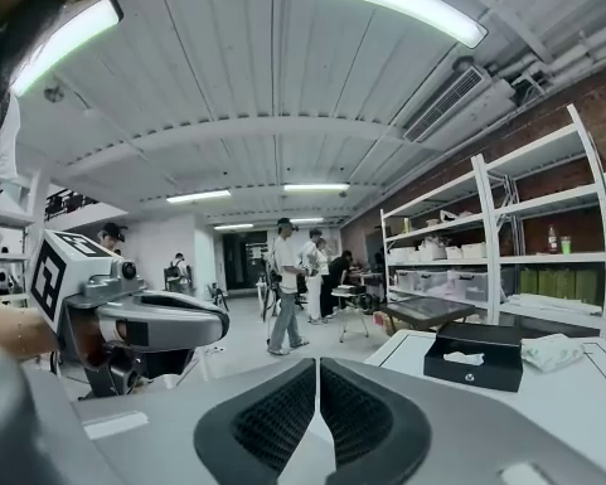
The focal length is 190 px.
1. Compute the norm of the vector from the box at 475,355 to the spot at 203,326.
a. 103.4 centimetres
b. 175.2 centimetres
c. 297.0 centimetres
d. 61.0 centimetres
d. 61.0 centimetres
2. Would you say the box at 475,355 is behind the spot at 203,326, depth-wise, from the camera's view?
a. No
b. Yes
b. Yes
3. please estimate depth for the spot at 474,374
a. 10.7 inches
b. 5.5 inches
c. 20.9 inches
a. 10.7 inches
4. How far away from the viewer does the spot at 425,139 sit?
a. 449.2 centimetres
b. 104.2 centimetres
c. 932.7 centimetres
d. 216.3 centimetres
d. 216.3 centimetres
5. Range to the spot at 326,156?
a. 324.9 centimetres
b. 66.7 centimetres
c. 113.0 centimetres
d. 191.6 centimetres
a. 324.9 centimetres
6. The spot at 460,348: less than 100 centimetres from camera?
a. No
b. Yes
b. Yes
